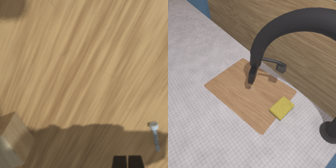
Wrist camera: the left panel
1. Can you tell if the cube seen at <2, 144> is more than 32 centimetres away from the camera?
no
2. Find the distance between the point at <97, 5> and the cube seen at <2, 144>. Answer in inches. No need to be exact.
approximately 4 inches
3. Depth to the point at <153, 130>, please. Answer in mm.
approximately 178 millimetres
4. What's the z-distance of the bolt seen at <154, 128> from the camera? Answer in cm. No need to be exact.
approximately 17 centimetres
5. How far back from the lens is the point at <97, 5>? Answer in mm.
approximately 146 millimetres
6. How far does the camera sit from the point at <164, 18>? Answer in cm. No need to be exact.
approximately 15 centimetres
